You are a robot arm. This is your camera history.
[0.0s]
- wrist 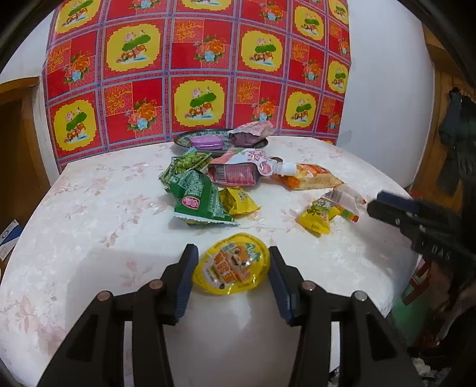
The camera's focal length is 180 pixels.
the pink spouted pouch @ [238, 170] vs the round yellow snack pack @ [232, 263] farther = pink spouted pouch
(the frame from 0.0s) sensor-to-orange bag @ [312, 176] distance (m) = 0.211
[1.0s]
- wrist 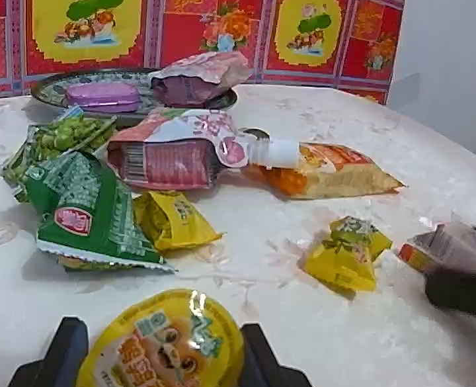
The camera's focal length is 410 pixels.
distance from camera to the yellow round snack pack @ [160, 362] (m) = 0.102
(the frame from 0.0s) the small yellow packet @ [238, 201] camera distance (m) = 0.162
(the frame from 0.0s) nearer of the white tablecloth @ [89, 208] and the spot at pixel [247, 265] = spot at pixel [247, 265]
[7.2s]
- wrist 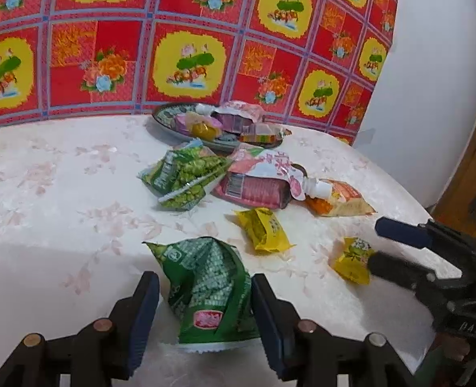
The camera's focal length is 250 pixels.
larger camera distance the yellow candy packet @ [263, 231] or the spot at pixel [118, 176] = spot at pixel [118, 176]
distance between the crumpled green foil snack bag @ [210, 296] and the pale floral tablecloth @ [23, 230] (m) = 0.133
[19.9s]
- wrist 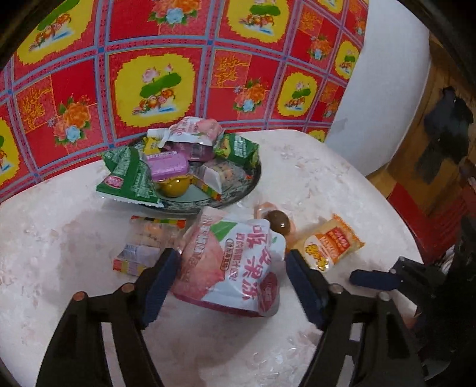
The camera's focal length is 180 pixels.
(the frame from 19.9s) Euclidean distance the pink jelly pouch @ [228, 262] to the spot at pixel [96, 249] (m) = 0.118
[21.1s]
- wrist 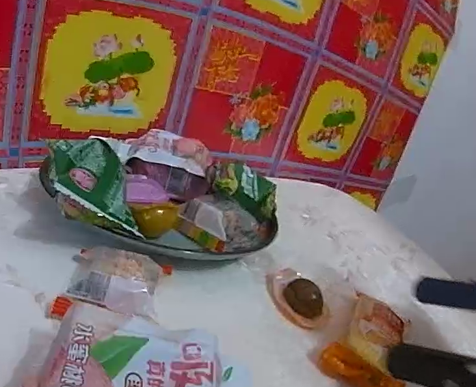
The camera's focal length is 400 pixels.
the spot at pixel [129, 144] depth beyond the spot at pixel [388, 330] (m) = 0.092
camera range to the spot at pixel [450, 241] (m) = 1.044
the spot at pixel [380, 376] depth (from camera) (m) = 0.192
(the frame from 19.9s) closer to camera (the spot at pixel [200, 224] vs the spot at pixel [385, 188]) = spot at pixel [200, 224]
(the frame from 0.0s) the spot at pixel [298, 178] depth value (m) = 0.205
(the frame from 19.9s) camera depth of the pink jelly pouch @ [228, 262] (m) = 0.109
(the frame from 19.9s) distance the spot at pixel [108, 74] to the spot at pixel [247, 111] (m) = 0.244
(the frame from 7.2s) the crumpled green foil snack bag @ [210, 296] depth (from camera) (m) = 0.094
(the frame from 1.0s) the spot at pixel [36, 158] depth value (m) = 0.166
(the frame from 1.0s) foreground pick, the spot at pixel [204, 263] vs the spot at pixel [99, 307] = spot at pixel [99, 307]
